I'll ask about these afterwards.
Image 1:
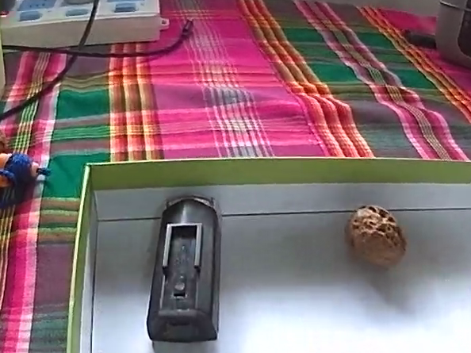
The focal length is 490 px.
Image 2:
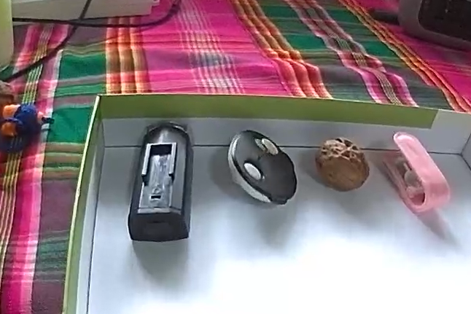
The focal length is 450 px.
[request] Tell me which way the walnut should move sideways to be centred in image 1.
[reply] left
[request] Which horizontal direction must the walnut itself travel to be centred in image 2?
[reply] left
